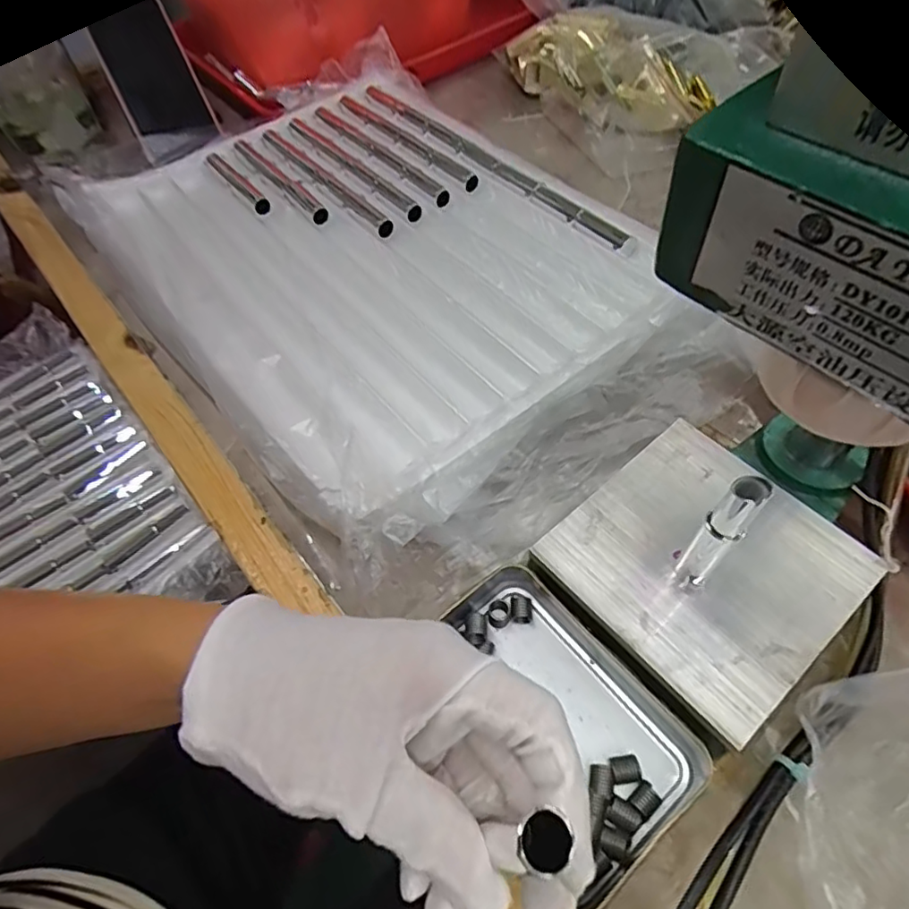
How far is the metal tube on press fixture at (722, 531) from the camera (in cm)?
25.2
